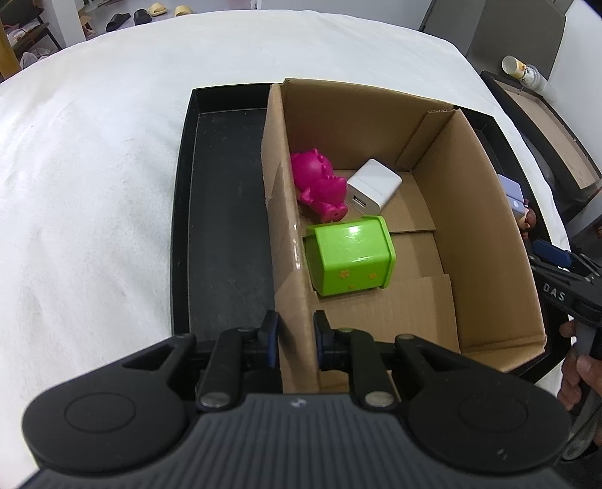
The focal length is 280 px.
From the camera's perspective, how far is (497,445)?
3.7 cm

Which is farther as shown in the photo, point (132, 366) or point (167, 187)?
point (167, 187)

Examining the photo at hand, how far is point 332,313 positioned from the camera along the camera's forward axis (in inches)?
7.62

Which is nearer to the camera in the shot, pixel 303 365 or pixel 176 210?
pixel 303 365

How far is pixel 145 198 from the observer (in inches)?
9.00

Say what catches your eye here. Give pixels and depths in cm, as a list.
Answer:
- green block (350, 260): 17.5 cm
- white charger (373, 184): 22.8 cm
- black tray (222, 226): 22.7 cm
- cardboard box (280, 211): 14.3 cm
- pink pig toy (320, 186): 20.1 cm

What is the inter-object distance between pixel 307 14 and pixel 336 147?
0.45 metres

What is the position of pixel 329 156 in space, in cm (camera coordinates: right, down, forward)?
(2.5, -8.0, 23.0)

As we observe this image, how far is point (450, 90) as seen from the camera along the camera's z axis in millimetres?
380

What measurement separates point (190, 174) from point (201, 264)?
8.7cm

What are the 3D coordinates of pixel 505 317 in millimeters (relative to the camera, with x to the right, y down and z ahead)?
(148, 48, 159)

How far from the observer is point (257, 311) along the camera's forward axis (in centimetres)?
20.5

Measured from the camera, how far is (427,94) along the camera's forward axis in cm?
35.8

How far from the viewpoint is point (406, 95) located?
0.18 metres

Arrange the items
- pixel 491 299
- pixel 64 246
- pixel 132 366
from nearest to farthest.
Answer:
pixel 132 366, pixel 491 299, pixel 64 246

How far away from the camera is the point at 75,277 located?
192 millimetres

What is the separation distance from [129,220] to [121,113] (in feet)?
0.56

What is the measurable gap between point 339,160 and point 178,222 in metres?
0.14
